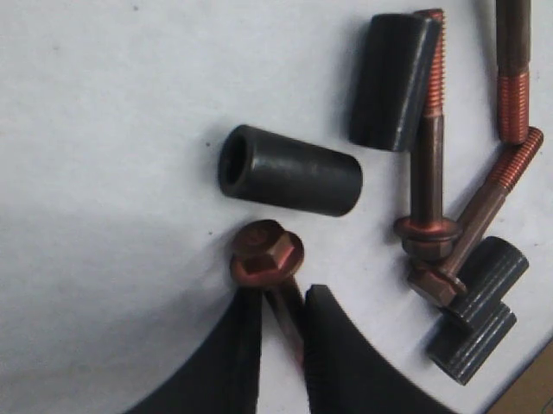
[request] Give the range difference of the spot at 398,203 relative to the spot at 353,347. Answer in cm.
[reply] 6 cm behind.
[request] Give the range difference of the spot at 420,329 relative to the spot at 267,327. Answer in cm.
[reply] 3 cm behind.
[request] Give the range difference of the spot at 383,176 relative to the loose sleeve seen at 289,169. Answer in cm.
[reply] 3 cm behind.
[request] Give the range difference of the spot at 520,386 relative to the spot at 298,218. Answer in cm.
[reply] 8 cm behind.
